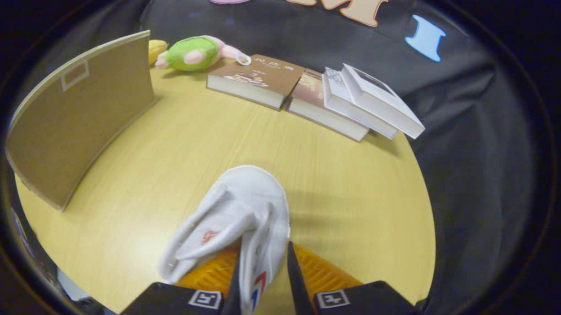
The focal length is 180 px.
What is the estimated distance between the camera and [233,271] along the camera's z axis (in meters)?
0.086

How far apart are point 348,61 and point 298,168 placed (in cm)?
63.2

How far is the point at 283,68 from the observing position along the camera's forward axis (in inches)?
17.18

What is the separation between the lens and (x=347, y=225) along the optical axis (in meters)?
0.226

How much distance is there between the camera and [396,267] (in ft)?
0.643

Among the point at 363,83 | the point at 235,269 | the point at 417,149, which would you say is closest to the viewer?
the point at 235,269

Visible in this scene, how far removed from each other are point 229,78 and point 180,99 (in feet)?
0.340

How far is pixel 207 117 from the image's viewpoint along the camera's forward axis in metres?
0.276

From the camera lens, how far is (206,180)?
203mm

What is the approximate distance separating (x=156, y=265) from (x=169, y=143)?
7.16 inches

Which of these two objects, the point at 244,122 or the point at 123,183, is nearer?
the point at 123,183

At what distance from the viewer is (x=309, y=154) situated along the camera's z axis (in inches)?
11.51

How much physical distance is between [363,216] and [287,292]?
173mm

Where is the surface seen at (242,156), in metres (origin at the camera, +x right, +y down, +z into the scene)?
(-0.052, -0.001, 0.244)

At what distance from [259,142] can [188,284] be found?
23.4 centimetres

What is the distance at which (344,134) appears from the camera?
0.368 metres

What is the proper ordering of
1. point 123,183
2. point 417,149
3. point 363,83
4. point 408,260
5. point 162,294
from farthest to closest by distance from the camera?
point 417,149 > point 363,83 > point 408,260 > point 123,183 > point 162,294

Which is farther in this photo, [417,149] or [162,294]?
[417,149]

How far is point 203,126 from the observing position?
0.259m

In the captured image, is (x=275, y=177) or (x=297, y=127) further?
(x=297, y=127)

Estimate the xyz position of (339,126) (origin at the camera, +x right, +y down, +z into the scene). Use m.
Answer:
(0.121, -0.076, 0.355)

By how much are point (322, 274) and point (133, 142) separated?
0.941 ft

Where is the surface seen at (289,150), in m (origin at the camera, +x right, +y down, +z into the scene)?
(0.015, -0.013, 0.284)
